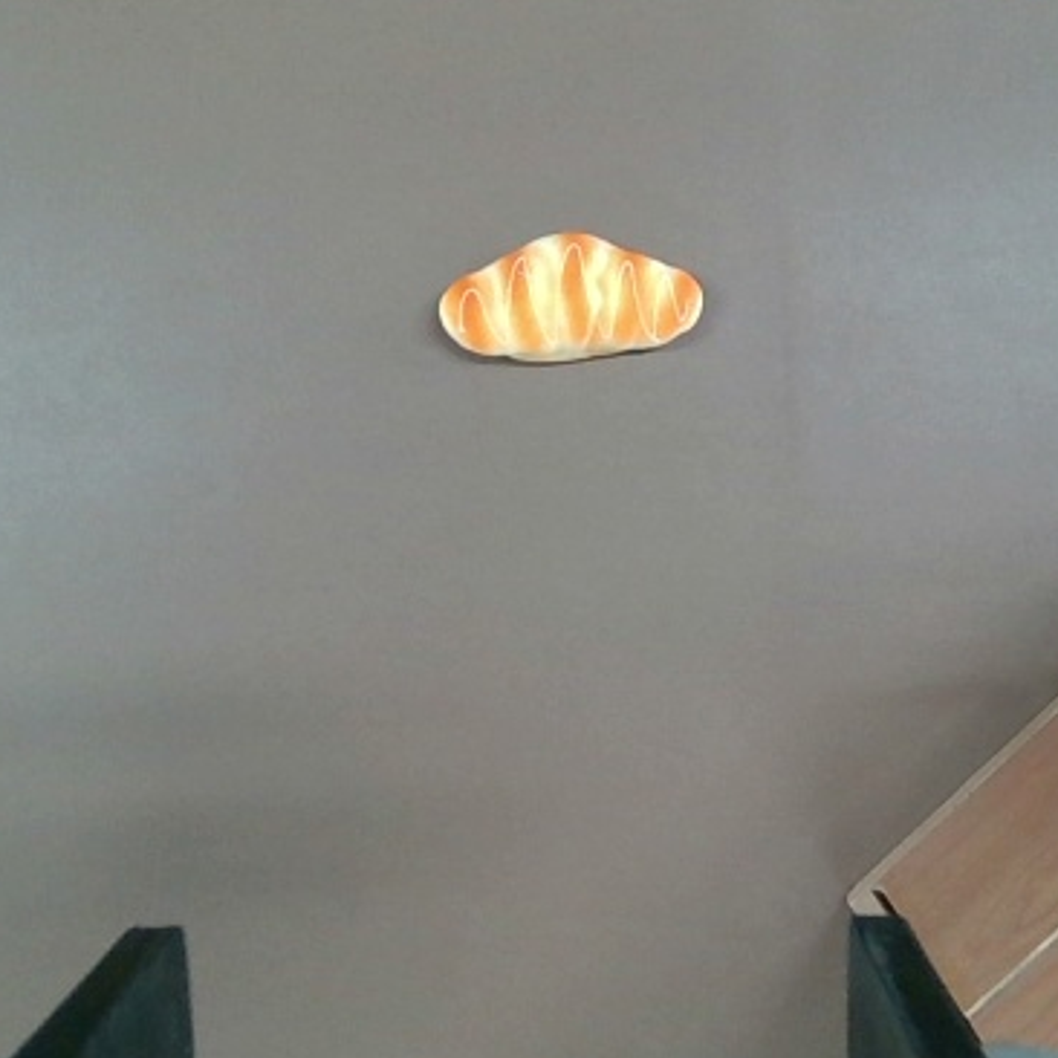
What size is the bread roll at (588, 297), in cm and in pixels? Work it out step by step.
True span ≈ 13.2 cm
Edges: (443, 297), (700, 297)
Span in pixels = 700 - 443 = 257 px
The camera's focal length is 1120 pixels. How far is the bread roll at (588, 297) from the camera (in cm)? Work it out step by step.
Distance = focal length * true span / span in pixels = 1120 * 13.2 / 257 = 57.5 cm
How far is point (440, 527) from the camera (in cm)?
60.3
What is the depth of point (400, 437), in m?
0.600
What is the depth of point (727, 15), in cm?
58.8
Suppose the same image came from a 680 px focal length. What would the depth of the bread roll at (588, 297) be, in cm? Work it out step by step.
Distance = focal length * true span / span in pixels = 680 * 13.2 / 257 = 34.9 cm
